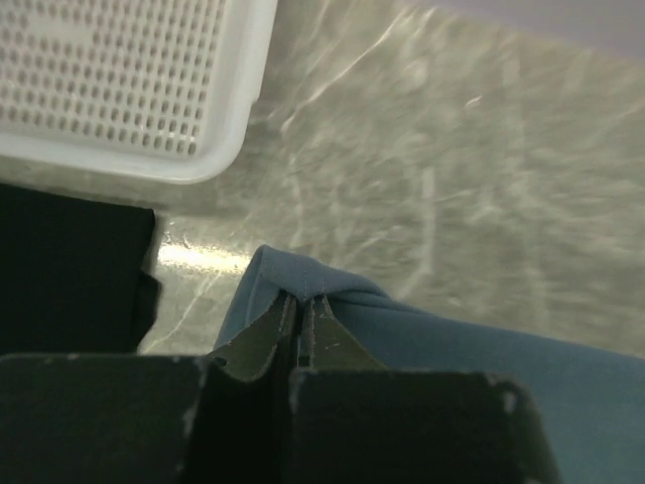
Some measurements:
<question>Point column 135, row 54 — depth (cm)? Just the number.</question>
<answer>33.8</answer>
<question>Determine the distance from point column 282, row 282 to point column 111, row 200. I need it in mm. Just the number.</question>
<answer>253</answer>
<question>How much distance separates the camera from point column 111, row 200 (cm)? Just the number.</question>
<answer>32.5</answer>
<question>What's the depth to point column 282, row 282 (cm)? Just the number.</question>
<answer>13.6</answer>
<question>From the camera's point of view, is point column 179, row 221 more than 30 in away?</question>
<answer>no</answer>
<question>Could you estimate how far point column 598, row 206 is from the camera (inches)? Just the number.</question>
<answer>15.9</answer>
